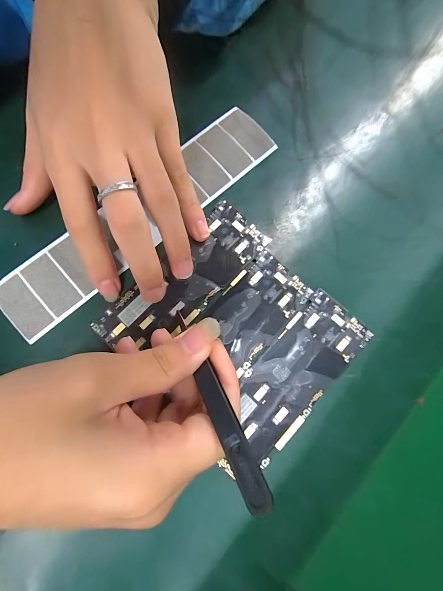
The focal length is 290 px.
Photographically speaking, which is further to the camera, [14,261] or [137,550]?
[14,261]

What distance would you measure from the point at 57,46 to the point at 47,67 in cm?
1.1

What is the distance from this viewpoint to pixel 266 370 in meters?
0.182

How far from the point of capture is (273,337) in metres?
0.188

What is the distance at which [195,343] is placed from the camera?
0.140 m

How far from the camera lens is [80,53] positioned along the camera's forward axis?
146 mm

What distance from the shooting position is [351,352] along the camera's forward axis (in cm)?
18.6

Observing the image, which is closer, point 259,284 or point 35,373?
point 35,373

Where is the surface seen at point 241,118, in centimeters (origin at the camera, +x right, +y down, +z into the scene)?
(1.4, -13.1, 22.1)

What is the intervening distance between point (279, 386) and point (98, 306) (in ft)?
0.413

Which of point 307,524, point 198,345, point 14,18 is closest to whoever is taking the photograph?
point 198,345

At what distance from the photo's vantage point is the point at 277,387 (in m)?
0.180

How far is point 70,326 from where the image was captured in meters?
0.179

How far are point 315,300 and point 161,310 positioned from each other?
0.101m

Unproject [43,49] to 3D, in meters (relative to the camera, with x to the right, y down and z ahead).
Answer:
(-0.092, -0.126, 0.148)

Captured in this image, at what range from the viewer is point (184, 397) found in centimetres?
15.7

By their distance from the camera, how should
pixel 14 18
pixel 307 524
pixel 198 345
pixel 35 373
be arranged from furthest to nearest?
pixel 14 18 > pixel 307 524 > pixel 198 345 > pixel 35 373

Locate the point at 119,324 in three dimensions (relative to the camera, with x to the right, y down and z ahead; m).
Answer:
(-0.065, 0.019, 0.180)

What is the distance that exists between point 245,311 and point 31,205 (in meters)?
0.159

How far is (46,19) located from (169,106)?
70 millimetres

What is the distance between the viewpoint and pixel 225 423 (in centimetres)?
12.0

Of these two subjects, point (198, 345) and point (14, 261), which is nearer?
point (198, 345)

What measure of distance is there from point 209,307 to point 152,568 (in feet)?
0.491
